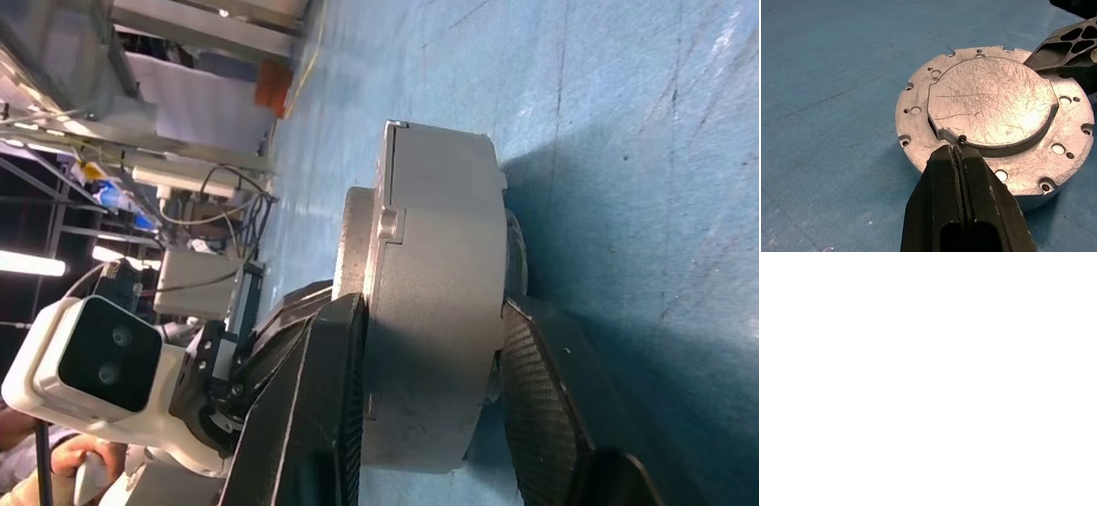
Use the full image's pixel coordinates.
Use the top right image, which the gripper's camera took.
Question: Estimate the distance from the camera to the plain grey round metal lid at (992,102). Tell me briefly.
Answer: Roughly 0.116 m.

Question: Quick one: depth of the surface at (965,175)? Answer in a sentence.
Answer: It's about 0.077 m away.

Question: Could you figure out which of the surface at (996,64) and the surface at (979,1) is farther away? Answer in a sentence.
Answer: The surface at (979,1) is further away.

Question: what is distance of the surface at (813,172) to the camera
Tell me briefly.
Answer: 0.144 m from the camera.

